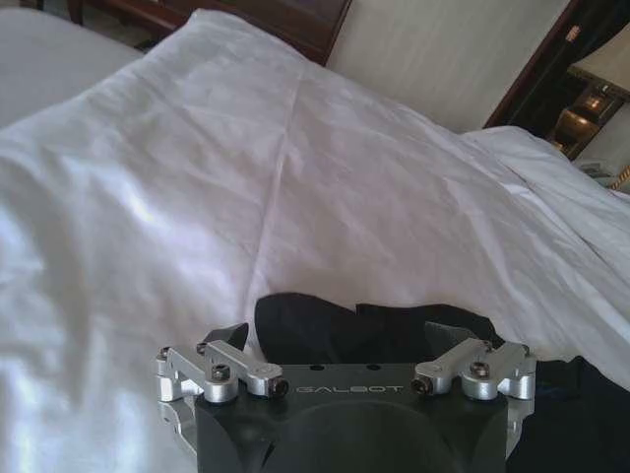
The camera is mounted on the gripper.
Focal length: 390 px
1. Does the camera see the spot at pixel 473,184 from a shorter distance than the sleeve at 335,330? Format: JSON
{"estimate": false}
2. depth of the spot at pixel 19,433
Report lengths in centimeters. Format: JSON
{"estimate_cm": 20.1}
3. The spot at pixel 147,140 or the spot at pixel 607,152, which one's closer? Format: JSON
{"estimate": "spot at pixel 147,140"}
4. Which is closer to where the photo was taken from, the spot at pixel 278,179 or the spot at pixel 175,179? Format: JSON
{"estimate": "spot at pixel 175,179"}
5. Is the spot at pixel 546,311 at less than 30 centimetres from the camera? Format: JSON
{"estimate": false}
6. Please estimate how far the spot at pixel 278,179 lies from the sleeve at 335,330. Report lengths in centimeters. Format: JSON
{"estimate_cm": 26.5}
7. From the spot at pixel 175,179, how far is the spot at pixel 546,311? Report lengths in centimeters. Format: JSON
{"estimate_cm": 55.5}
